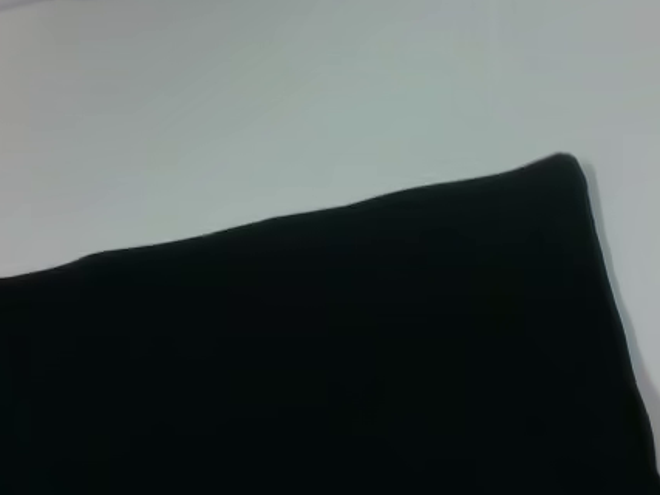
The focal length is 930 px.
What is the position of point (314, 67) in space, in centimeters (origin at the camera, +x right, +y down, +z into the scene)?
(-1.0, -11.5, 59.5)

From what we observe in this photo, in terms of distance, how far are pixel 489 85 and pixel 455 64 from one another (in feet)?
0.125

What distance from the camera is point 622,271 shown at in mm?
373

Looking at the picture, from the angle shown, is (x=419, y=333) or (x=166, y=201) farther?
(x=166, y=201)

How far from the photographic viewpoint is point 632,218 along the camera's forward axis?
15.55 inches

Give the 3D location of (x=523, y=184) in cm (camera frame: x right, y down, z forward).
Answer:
(8.9, -2.9, 43.1)

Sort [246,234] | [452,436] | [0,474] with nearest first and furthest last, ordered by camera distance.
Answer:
[452,436] → [0,474] → [246,234]

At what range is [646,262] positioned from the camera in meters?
0.373

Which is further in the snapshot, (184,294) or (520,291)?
(184,294)

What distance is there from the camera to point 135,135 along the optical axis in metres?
0.595

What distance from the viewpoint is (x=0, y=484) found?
15.07 inches

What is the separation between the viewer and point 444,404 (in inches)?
13.56

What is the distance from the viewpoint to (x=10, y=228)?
549 millimetres

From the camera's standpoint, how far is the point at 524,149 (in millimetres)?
457

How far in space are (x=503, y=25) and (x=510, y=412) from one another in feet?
0.989

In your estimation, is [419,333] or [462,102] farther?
[462,102]

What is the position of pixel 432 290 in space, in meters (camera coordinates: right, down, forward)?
(0.043, 0.018, 0.393)

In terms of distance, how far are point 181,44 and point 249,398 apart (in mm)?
384

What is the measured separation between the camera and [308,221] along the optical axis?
0.458 m

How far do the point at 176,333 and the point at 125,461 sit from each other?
69 mm

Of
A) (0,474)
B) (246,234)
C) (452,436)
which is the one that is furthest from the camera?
(246,234)

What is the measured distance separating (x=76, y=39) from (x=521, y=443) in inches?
22.17

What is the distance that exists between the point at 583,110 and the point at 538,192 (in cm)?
7.0
